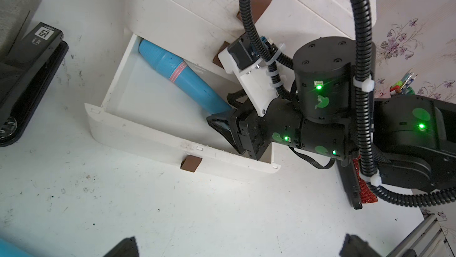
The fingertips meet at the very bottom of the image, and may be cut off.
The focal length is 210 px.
Along the gripper's pointing direction, would the black stapler located at (x=9, y=89) lie beyond a 40 cm advance?
Answer: Nope
Find the gripper displacement, left-right and up-down in the camera view, that aligns it with the blue microphone located at (x=179, y=72).
Answer: Left: 9.5 cm, up: 1.3 cm
What lateral offset do the fingertips have to make up to be aligned with the white drawer located at (x=140, y=134)?
Answer: Left: 11.8 cm
Should the arm shift up or down, in the image from its camera, to be aimed at the black stapler located at (x=9, y=89)?
Answer: Up
Please say if the black stapler located at (x=9, y=89) is on the left or right of the tool.
Answer: Left
Tell me the along-axis distance from the gripper's tips to the white drawer located at (x=140, y=134).
Answer: 15.3 cm
Along the gripper's pointing direction, how far is the fingertip plane from the blue microphone located at (x=179, y=72)?
Answer: 26.0 cm
